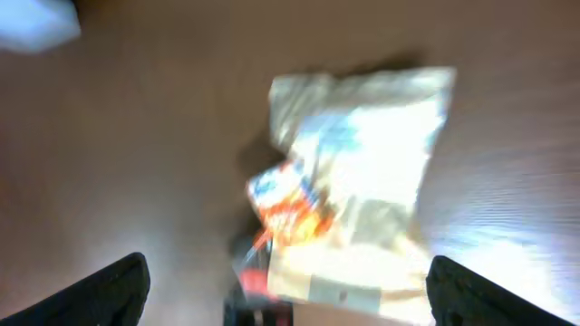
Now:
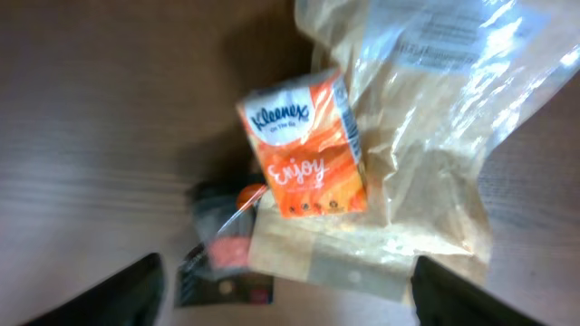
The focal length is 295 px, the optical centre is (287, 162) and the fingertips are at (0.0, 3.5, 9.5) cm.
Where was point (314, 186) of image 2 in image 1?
[292, 224]
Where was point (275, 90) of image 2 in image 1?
[262, 172]
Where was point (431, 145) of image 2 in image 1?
[365, 196]
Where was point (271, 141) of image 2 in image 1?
[264, 201]
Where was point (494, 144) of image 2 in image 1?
[414, 191]
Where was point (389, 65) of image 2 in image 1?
[320, 150]
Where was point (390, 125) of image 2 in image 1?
[330, 185]
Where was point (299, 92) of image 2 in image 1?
[275, 170]
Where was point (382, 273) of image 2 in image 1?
[362, 289]
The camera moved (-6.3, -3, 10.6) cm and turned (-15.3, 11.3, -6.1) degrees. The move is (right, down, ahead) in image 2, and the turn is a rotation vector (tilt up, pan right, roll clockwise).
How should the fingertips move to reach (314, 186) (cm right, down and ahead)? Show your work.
Same point in image 1: (292, 224)
Lens distortion: small
With the camera's turn undone = (292, 224) rotated by (15.3, -11.3, 6.1) degrees = (231, 142)
Shift in x = 231 − 314 = -83 px
Pixels from centre = 231 − 287 = -56 px
Depth = (focal length × move right − pixels from centre × move ahead) / shift = (295 × (-6.3) − (-56) × 10.6) / (-83) = (-1858.5 − (-593.6)) / (-83) = -1264.9 / (-83) = 15.2 cm
Right of the camera = (x − centre x) × depth / focal length = (314 − 287) × 15.2 / 295 = 1.4 cm
Down from the camera = (y − centre y) × depth / focal length = (186 − 162) × 15.2 / 295 = 1.2 cm
From the fingertips = (right, down, depth) − fingertips = (1.4, 1.2, 15.2) − (0.0, 3.5, 9.5) = (1.4, -2.3, 5.7) cm
Between the fingers? no
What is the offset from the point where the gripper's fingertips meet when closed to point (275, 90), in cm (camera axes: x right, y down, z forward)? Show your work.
Same point in image 1: (262, 172)
Lens distortion: small
With the camera's turn undone = (262, 172) rotated by (15.3, -11.3, 6.1) degrees = (203, 84)
Shift in x = 203 − 275 = -72 px
Pixels from centre = 203 − 287 = -84 px
Depth = (focal length × move right − pixels from centre × move ahead) / shift = (295 × (-6.3) − (-84) × 10.6) / (-72) = (-1858.5 − (-890.4)) / (-72) = -968.1 / (-72) = 13.4 cm
Right of the camera = (x − centre x) × depth / focal length = (275 − 287) × 13.4 / 295 = -0.5 cm
Down from the camera = (y − centre y) × depth / focal length = (90 − 162) × 13.4 / 295 = -3.3 cm
From the fingertips = (right, down, depth) − fingertips = (-0.5, -3.3, 13.4) − (0.0, 3.5, 9.5) = (-0.5, -6.8, 3.9) cm
Between the fingers? no
